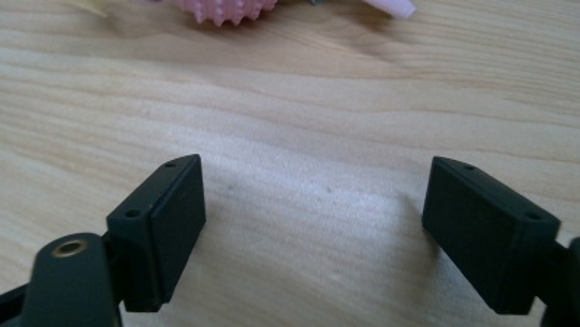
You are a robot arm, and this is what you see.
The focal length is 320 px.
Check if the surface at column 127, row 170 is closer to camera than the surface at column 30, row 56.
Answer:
yes
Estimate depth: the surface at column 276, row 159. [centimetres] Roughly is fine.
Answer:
Estimated at 11 cm.
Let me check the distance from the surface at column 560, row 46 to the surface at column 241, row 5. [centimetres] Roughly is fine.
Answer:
approx 14 cm
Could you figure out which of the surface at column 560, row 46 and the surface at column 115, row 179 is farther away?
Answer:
I think the surface at column 560, row 46.
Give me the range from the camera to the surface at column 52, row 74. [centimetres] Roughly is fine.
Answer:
13 cm from the camera.
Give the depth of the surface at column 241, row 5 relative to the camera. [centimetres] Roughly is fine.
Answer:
Approximately 12 cm.
